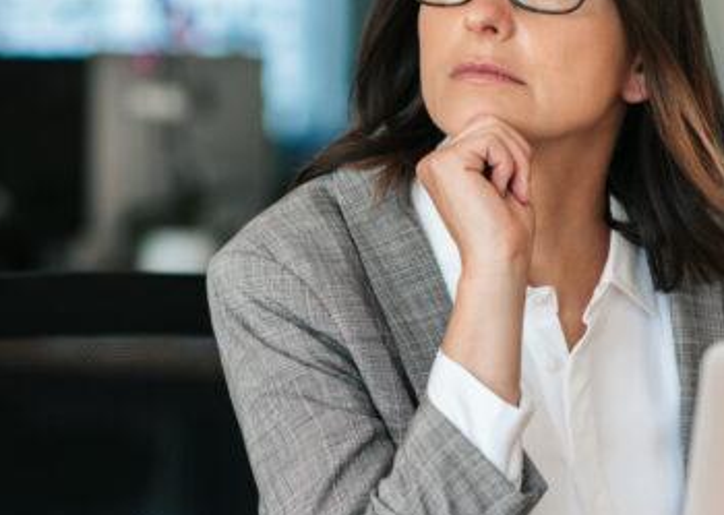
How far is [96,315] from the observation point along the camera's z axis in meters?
1.66

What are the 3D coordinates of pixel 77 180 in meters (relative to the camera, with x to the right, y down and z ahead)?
(-0.53, -0.14, 4.25)

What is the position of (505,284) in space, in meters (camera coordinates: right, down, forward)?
(0.09, 0.02, 1.43)

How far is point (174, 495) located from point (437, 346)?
25 centimetres

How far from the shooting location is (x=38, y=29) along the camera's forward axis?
9413mm

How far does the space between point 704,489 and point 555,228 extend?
0.72 meters

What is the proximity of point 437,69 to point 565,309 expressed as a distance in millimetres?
205

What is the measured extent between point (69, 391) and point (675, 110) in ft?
1.59

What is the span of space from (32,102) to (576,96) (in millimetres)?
2781

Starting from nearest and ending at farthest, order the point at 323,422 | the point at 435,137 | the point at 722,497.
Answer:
the point at 722,497 < the point at 323,422 < the point at 435,137

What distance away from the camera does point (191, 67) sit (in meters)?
4.17

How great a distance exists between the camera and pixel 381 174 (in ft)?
5.35

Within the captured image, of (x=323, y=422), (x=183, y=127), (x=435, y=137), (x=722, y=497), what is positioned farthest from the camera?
(x=183, y=127)

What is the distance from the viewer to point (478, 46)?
1.55m

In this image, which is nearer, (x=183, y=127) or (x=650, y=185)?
(x=650, y=185)

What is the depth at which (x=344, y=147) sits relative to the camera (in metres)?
1.69

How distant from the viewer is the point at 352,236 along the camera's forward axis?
62.1 inches

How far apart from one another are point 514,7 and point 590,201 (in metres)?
0.21

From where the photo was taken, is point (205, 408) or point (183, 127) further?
point (183, 127)

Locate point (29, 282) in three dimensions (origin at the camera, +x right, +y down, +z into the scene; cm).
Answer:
(-24, 2, 165)

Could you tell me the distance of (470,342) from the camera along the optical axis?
1.40 metres

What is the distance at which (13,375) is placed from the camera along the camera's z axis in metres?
1.62

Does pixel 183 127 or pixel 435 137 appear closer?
pixel 435 137
